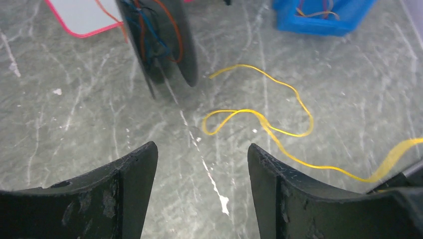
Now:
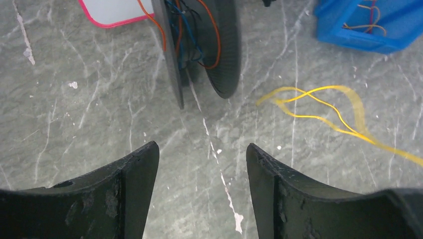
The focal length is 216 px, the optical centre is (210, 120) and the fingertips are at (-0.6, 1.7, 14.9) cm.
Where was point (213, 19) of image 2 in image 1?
[171, 16]
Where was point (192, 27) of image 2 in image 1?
[153, 24]
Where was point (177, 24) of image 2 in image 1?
[139, 22]
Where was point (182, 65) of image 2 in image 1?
[151, 60]
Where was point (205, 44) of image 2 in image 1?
[169, 39]
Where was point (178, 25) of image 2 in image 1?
[139, 23]
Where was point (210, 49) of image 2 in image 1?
[174, 44]
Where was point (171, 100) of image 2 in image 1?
[149, 97]
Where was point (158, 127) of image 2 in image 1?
[140, 122]
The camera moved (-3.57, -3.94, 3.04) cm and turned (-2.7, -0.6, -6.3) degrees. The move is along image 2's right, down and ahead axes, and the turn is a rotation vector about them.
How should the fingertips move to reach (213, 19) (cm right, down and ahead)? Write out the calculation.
Same point in image 1: (171, 16)
Lens distortion: small
Corrected for the turn = (171, 16) rotated by (2.7, 0.6, 6.3) degrees = (185, 0)
Shift in x = 185 - 213 = -28 px
Pixels from centre = 185 - 210 = -25 px
Depth = (focal length * move right - pixels from centre * move ahead) / shift = (216 * (-3.57) - (-25) * 3.04) / (-28) = (-771.12 - (-76)) / (-28) = -695.12 / (-28) = 24.8 cm
Right of the camera = (x - centre x) * depth / focal length = (213 - 210) * 24.8 / 216 = 0.3 cm
Down from the camera = (y - centre y) * depth / focal length = (19 - 120) * 24.8 / 216 = -11.6 cm
Offset = (right, down, depth) - fingertips = (0.3, -11.6, 24.8) - (-0.6, 1.7, 14.9) = (0.9, -13.3, 9.9) cm
Would closing now pinch that exact spot? no
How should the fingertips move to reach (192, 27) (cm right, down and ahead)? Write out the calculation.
Same point in image 1: (153, 24)
Lens distortion: small
Corrected for the turn = (153, 24) rotated by (2.7, 0.6, 6.3) degrees = (166, 6)
Shift in x = 166 - 192 = -26 px
Pixels from centre = 166 - 210 = -44 px
Depth = (focal length * move right - pixels from centre * move ahead) / shift = (216 * (-3.57) - (-44) * 3.04) / (-26) = (-771.12 - (-133.76)) / (-26) = -637.36 / (-26) = 24.5 cm
Right of the camera: about -2.1 cm
Down from the camera: about -10.7 cm
Offset = (right, down, depth) - fingertips = (-2.1, -10.7, 24.5) - (-0.6, 1.7, 14.9) = (-1.5, -12.4, 9.6) cm
Would closing now pinch that exact spot? no
